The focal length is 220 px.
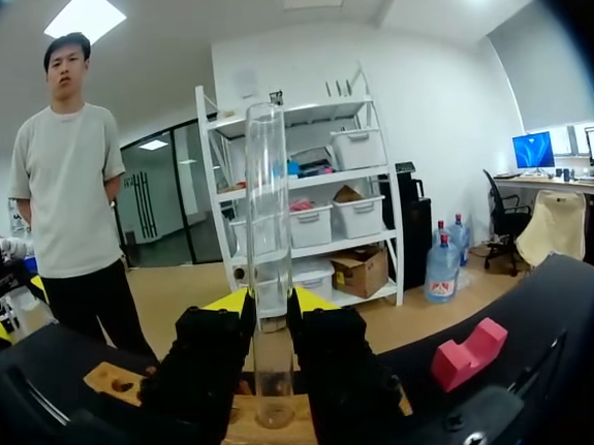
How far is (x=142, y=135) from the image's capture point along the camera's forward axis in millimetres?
2808

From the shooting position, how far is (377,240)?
132.2 centimetres

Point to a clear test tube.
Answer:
[269,269]

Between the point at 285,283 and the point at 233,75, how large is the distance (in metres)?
2.06

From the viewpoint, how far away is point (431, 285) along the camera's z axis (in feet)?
4.31

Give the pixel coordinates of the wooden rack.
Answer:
[273,440]

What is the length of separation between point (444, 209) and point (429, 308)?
1.04m

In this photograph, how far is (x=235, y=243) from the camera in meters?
1.55

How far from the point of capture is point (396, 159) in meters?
1.73

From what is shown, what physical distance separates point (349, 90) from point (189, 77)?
2.18 meters

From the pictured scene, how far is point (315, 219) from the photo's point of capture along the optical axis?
1.28 metres

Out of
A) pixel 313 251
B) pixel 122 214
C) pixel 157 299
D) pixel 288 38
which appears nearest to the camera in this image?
pixel 313 251

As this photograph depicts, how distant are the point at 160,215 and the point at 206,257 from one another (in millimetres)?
1065

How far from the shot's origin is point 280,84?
1.61 metres

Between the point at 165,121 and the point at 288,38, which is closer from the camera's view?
the point at 288,38

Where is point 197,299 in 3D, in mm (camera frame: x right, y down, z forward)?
(-1013, 824, 2009)

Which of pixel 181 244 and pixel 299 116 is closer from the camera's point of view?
pixel 299 116

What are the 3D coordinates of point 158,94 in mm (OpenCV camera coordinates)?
(-1980, -1856, 2290)

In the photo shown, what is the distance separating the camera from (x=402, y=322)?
1.21 meters

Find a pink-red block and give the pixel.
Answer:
(468, 355)
